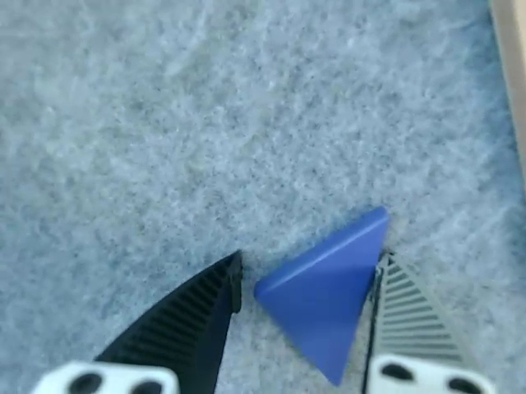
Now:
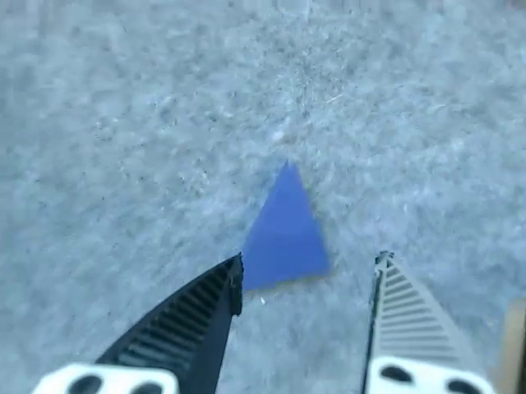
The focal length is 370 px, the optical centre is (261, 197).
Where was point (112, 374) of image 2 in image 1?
on the gripper
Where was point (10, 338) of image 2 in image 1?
out of view
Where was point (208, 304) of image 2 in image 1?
on the gripper
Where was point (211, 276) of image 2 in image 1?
on the gripper
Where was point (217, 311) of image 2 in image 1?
on the gripper
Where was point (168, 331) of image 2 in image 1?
on the gripper
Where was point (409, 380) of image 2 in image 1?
on the gripper
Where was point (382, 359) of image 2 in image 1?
on the gripper
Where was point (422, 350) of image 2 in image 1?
on the gripper
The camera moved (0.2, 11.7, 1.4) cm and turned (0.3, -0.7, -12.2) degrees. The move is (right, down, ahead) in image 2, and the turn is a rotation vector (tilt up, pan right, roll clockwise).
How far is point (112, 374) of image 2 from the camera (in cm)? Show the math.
Same point in image 1: it moves with the camera, so can't triangulate
Depth ≈ 7.3 cm
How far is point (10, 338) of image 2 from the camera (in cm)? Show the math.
Same point in image 1: out of view, so can't triangulate
Depth ≈ 21.1 cm
